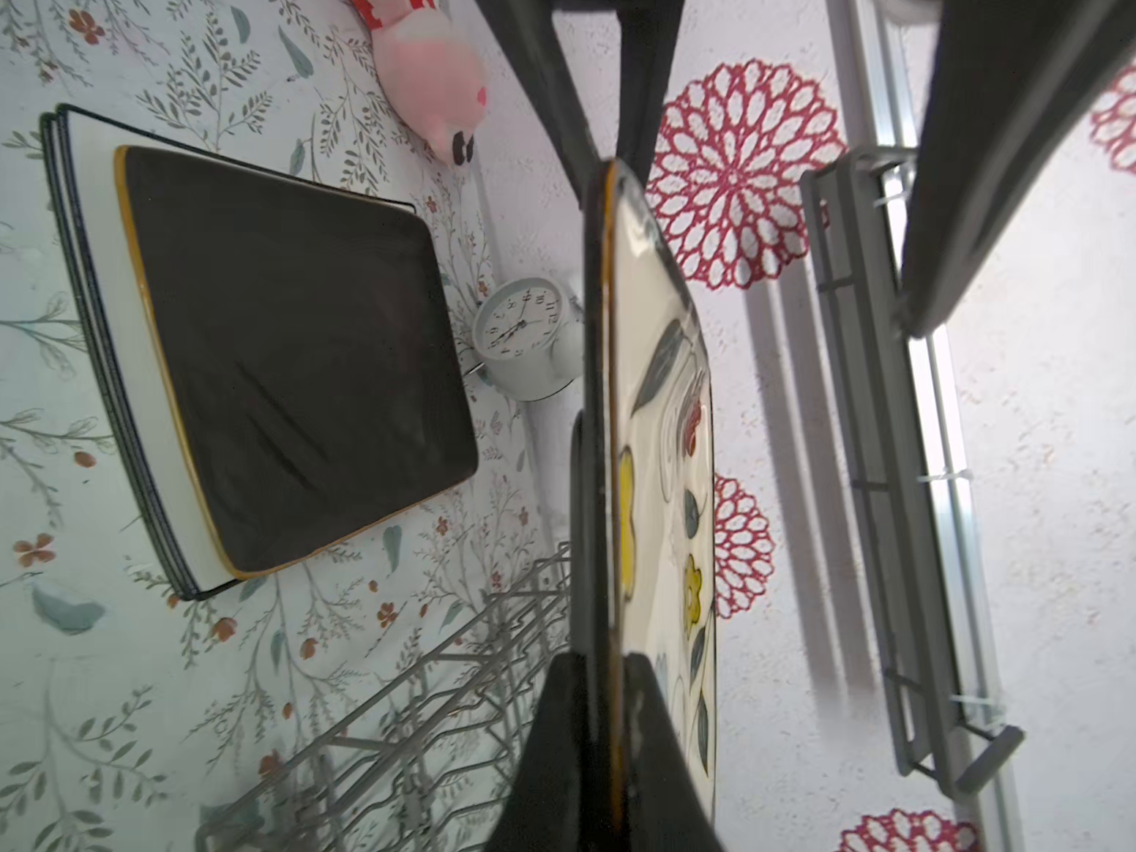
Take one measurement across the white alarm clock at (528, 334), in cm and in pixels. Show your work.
Actual size: about 12.2 cm
Endpoints: (508, 283), (552, 394)
Size in the image = sqrt((552 - 508)^2 + (394 - 283)^2) = 119 px
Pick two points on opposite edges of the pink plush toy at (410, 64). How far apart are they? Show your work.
Actual size: about 7.9 cm
Endpoints: (378, 78), (465, 42)
Size in the image = sqrt((465 - 378)^2 + (78 - 42)^2) = 94 px
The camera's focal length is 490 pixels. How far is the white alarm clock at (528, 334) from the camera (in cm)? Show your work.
Distance = focal length * actual size / size in the image = 490 * 12.2 / 119 = 50.2 cm
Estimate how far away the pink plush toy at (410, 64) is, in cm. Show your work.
Distance = focal length * actual size / size in the image = 490 * 7.9 / 94 = 41.2 cm
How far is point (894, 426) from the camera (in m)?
0.368
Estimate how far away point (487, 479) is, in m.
0.494
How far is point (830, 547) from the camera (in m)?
0.517
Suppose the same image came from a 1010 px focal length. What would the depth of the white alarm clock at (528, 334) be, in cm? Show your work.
Distance = focal length * actual size / size in the image = 1010 * 12.2 / 119 = 103.5 cm
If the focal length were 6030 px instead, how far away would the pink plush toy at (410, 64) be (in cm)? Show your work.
Distance = focal length * actual size / size in the image = 6030 * 7.9 / 94 = 506.8 cm
